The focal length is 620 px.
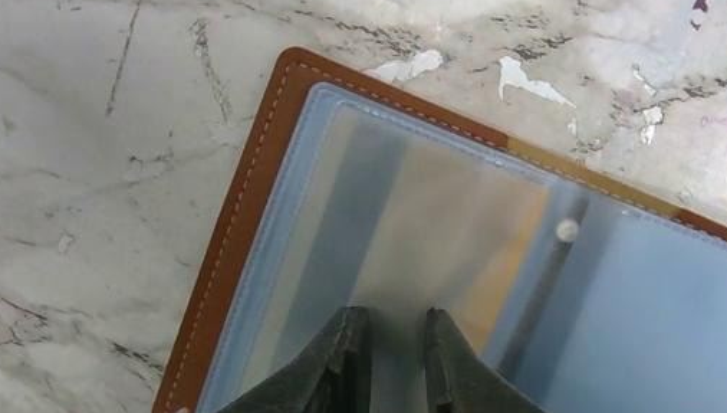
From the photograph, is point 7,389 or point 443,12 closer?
point 443,12

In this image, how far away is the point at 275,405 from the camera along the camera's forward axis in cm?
8.8

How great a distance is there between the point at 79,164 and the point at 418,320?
9.6 centimetres

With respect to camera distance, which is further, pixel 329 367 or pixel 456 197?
pixel 456 197

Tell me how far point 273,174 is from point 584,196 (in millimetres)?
77

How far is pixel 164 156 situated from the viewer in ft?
0.540

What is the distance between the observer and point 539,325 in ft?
0.500

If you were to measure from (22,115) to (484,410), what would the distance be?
14.5 cm

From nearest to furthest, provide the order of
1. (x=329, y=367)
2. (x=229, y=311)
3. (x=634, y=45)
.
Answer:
(x=329, y=367), (x=634, y=45), (x=229, y=311)

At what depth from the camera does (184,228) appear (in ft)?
0.543

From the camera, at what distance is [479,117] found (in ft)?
0.495

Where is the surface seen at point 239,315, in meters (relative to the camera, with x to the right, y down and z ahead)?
(-0.032, 0.029, 0.166)

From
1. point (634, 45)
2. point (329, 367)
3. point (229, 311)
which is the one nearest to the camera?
point (329, 367)

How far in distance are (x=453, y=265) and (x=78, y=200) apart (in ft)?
0.325

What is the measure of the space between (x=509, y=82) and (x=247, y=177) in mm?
69

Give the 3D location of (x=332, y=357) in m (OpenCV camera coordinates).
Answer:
(-0.005, 0.026, 0.107)

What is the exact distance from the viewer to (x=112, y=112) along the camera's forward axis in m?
0.166

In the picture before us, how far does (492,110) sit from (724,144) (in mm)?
56

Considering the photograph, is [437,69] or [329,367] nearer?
[329,367]

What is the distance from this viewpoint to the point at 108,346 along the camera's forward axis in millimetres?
172

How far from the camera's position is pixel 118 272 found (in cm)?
17.0

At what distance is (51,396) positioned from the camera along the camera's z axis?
0.176m

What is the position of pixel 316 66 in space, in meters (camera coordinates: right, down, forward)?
(-0.011, -0.034, 0.156)
